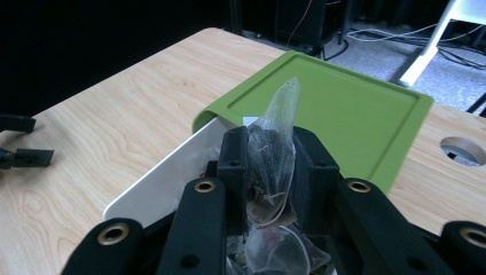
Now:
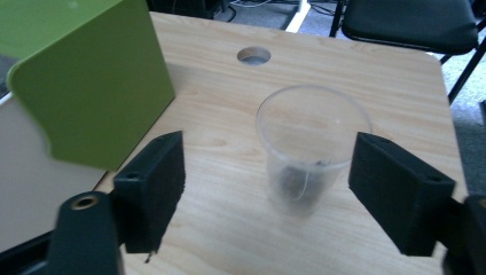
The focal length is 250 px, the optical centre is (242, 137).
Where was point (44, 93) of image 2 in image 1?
hidden
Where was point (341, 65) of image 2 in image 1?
out of view
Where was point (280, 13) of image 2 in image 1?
[398, 52]
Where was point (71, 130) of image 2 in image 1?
hidden
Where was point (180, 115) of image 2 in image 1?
hidden
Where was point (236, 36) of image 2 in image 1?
[431, 116]
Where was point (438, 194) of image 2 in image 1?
on the gripper
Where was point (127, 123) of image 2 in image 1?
hidden
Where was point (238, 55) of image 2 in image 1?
[440, 144]
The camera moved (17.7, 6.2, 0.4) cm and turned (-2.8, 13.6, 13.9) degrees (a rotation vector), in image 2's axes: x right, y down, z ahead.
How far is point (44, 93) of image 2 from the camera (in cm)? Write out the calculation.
In image 1: hidden, so can't triangulate
Estimated depth ~ 16.2 cm
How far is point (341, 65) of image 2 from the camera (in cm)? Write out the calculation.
In image 1: out of view, so can't triangulate
Estimated depth ~ 34.3 cm
